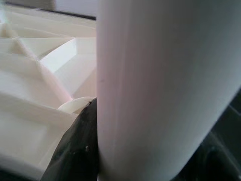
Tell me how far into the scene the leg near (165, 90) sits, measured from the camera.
51 mm
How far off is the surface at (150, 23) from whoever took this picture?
43 mm
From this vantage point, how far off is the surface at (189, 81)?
48 mm
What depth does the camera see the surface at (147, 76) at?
50 mm
